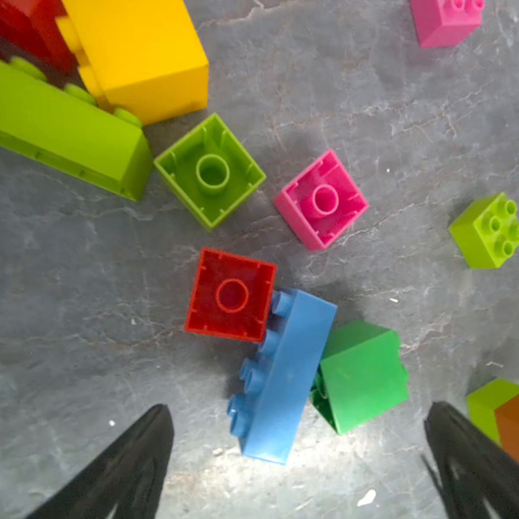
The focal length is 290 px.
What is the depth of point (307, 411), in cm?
15.4
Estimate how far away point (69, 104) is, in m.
0.10
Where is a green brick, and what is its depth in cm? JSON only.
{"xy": [209, 170], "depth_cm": 12.6}
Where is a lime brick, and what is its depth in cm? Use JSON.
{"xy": [498, 392], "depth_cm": 18.4}
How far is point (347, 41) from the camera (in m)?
0.17
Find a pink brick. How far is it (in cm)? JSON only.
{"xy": [446, 20], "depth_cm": 16.6}
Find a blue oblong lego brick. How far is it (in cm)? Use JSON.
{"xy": [279, 377], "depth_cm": 11.9}
